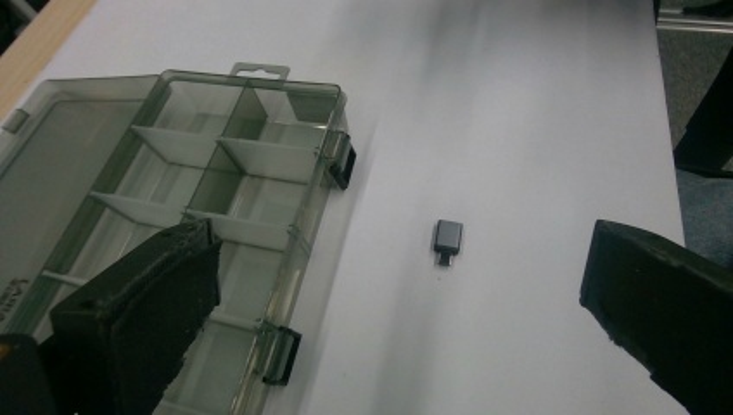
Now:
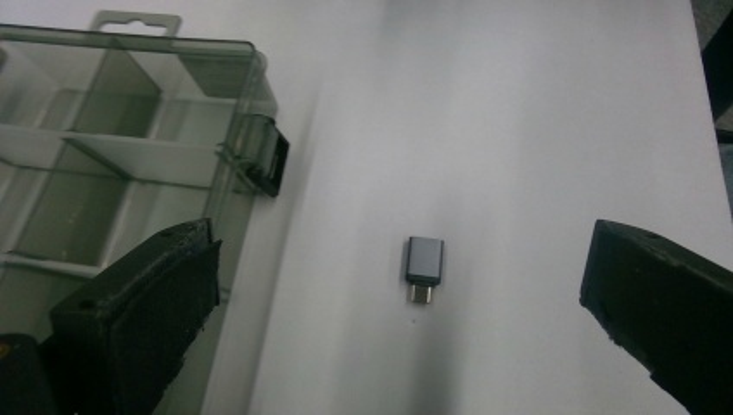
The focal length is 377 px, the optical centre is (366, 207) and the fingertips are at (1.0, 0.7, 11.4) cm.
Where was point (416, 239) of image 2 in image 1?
[443, 221]
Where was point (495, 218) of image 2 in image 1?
[502, 211]
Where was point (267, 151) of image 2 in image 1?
[344, 156]
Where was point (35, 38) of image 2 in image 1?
[195, 79]
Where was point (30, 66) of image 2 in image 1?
[183, 97]
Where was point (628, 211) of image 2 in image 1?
[604, 212]
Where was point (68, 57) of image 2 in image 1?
[211, 92]
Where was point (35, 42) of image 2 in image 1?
[195, 82]
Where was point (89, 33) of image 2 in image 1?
[230, 77]
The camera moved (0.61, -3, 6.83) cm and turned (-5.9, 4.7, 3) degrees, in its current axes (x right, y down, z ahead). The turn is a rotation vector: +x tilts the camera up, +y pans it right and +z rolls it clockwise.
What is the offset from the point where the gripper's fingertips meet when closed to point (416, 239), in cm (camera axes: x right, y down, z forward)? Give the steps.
In image 1: (443, 221)
Lens distortion: small
Corrected for the turn = (443, 221) rotated by (5.9, -4.7, -3) degrees = (411, 179)
Parallax in y = 179 - 239 = -60 px
Pixels from centre = 179 - 207 = -28 px
Depth = (focal length · move down - pixels from centre · move ahead) / parallax = (377 · (-3) - (-28) · 6.83) / (-60) = (-1131 - (-191.24)) / (-60) = -939.76 / (-60) = 15.7 cm
Right of the camera = (x - centre x) · depth / focal length = (416 - 366) · 15.7 / 377 = 2.1 cm
Down from the camera = (y - centre y) · depth / focal length = (239 - 207) · 15.7 / 377 = 1.3 cm
From the fingertips = (right, down, depth) - fingertips = (2.1, 1.3, 15.7) - (1.0, 0.7, 11.4) = (1.1, 0.6, 4.3) cm
Between the fingers? no
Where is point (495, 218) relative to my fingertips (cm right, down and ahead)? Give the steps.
In image 1: (502, 211)
Lens distortion: small
Corrected for the turn = (502, 211) rotated by (5.9, -4.7, -3) degrees = (468, 166)
Parallax in y = 166 - 218 = -52 px
Pixels from centre = 166 - 207 = -41 px
Depth = (focal length · move down - pixels from centre · move ahead) / parallax = (377 · (-3) - (-41) · 6.83) / (-52) = (-1131 - (-280.03)) / (-52) = -850.97 / (-52) = 16.4 cm
Right of the camera = (x - centre x) · depth / focal length = (495 - 366) · 16.4 / 377 = 5.6 cm
Down from the camera = (y - centre y) · depth / focal length = (218 - 207) · 16.4 / 377 = 0.5 cm
From the fingertips = (right, down, depth) - fingertips = (5.6, 0.5, 16.4) - (1.0, 0.7, 11.4) = (4.6, -0.2, 5.0) cm
Between the fingers? no
